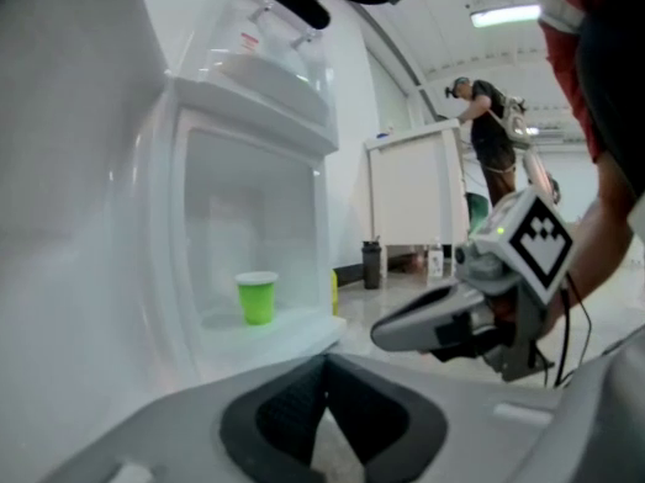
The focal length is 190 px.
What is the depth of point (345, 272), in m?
0.786
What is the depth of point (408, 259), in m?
1.241
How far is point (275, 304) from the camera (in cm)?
38.5
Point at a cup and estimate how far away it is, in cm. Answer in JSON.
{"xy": [258, 298], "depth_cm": 28.0}
